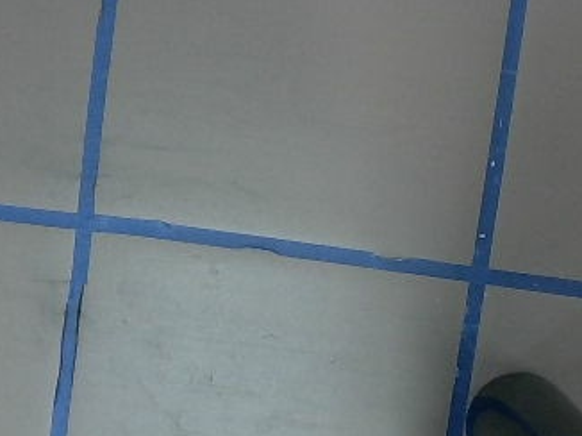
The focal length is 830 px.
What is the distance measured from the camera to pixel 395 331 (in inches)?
19.52

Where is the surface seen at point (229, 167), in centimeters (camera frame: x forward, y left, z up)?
(50.1, 3.7, 3.1)

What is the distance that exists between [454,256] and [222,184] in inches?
5.75

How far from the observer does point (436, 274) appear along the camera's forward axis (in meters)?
0.492

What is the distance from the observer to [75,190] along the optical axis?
51.1 cm

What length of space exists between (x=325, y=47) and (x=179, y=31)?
88mm

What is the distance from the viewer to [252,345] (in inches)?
19.87

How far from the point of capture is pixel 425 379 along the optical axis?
0.495 metres

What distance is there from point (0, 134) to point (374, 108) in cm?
22.7

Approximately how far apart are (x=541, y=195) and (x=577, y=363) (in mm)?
103

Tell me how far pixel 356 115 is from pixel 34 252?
21.4 centimetres

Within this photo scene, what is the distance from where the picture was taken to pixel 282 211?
499 millimetres

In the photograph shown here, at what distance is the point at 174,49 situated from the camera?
501mm

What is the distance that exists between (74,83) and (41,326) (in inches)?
5.90

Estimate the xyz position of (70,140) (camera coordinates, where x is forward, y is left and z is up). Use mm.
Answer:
(510, 133, 47)

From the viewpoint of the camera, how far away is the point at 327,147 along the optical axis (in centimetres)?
49.4

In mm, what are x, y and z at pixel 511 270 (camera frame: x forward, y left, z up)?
(487, -132, -32)

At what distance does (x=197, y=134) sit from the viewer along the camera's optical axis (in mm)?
502
